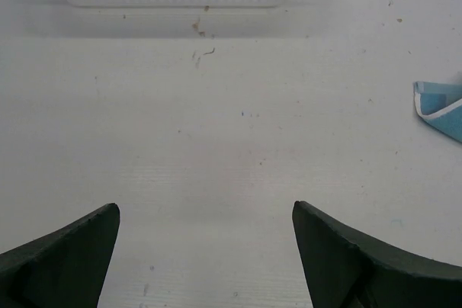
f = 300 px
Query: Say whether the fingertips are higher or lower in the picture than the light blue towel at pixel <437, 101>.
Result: lower
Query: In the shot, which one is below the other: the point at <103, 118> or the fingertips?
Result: the fingertips
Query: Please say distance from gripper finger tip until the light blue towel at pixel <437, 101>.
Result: 36.0 cm
